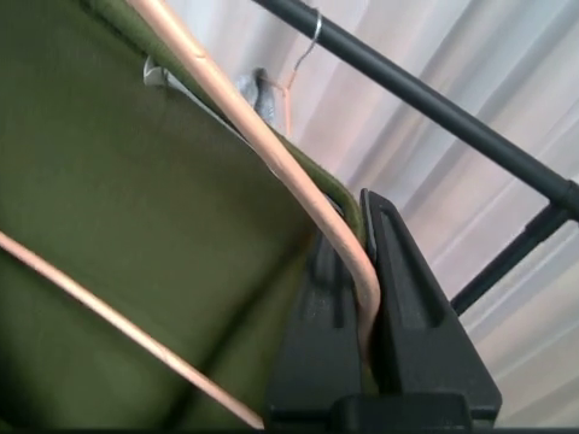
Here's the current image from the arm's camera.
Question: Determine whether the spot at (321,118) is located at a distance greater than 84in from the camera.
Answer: No

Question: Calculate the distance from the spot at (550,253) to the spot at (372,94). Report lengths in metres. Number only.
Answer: 0.65

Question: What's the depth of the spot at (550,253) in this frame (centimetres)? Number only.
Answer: 99

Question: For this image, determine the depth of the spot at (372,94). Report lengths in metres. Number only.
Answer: 0.99

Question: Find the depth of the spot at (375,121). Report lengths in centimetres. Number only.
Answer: 102

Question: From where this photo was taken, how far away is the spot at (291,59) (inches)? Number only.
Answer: 40

